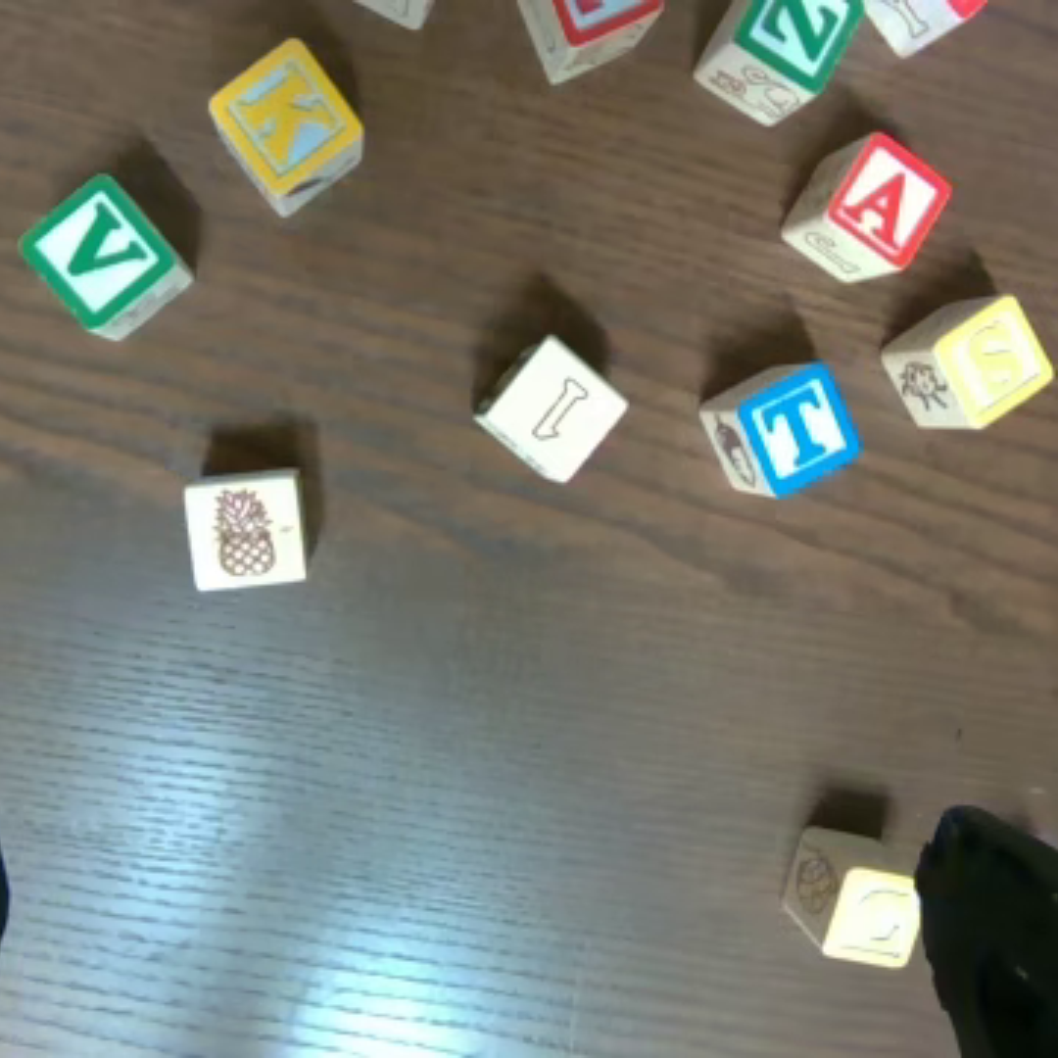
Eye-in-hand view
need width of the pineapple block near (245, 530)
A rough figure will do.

31 millimetres

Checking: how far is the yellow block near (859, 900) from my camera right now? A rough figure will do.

296 millimetres

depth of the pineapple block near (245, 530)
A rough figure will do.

261 millimetres

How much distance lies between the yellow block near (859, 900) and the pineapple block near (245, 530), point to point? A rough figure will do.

220 millimetres

